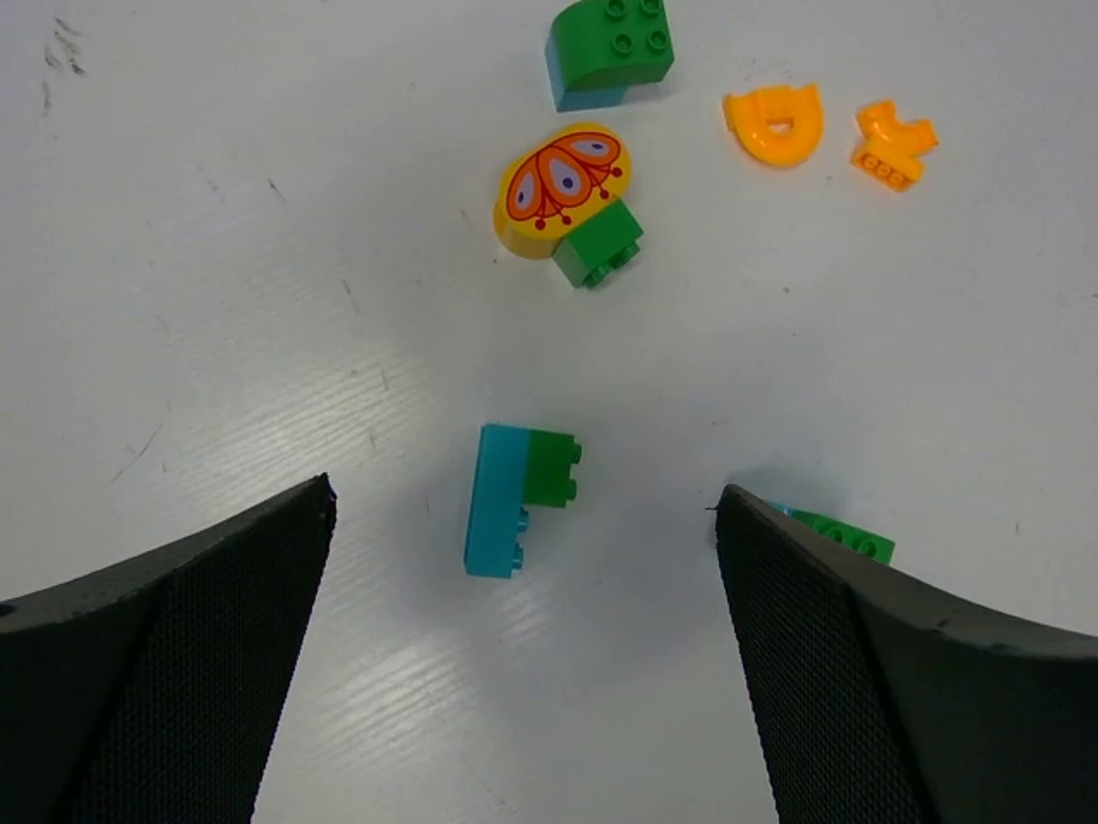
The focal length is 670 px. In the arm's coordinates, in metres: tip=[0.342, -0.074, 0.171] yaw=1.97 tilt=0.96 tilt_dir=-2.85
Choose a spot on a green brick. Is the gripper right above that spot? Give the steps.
Green brick: pixel (546, 488)
Spot straight below the gripper: (489, 481)
Offset right in the picture: about 0.025 m
Offset up in the picture: about -0.003 m
Picture right, in the arm's axes = (cos(yaw), sin(yaw)) = (cos(1.97), sin(1.97)) = (-0.389, 0.921)
Picture up, in the arm's axes = (-sin(yaw), cos(yaw)) = (-0.921, -0.389)
Move = offset right * picture right + offset up * picture up = 0.025 * (-0.389, 0.921) + (-0.003) * (-0.921, -0.389) = (-0.007, 0.024) m
Goal = tip + move = (0.342, -0.074) + (-0.007, 0.024) = (0.335, -0.050) m
Length of the move = sqrt((-0.007)^2 + 0.024^2) = 0.025 m
Lined up (within 0.02 m)? 0.025 >= 0.02, so no
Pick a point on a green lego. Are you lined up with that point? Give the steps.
Green lego: pixel (611, 42)
Spot straight below the gripper: (489, 481)
Offset right in the picture: about 0.050 m
Offset up in the picture: about 0.190 m
Picture right, in the arm's axes = (cos(yaw), sin(yaw)) = (cos(1.97), sin(1.97)) = (-0.389, 0.921)
Picture up, in the arm's axes = (-sin(yaw), cos(yaw)) = (-0.921, -0.389)
Move = offset right * picture right + offset up * picture up = 0.050 * (-0.389, 0.921) + 0.190 * (-0.921, -0.389) = (-0.194, -0.028) m
Goal = tip + move = (0.342, -0.074) + (-0.194, -0.028) = (0.148, -0.102) m
Length of the move = sqrt((-0.194)^2 + (-0.028)^2) = 0.196 m
Lined up (within 0.02 m)? 0.196 >= 0.02, so no
